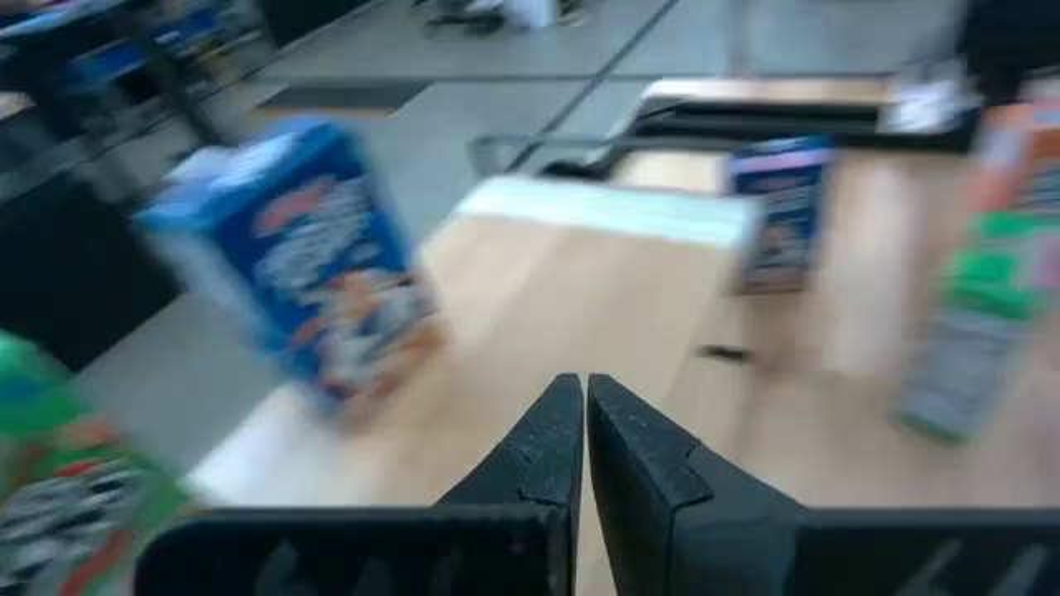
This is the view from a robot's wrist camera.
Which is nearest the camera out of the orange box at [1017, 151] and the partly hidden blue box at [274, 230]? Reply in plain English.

The partly hidden blue box, by the look of it.

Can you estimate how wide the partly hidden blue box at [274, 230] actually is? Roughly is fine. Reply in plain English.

Approximately 7 centimeters.

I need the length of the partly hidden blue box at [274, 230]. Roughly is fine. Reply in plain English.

around 12 centimeters

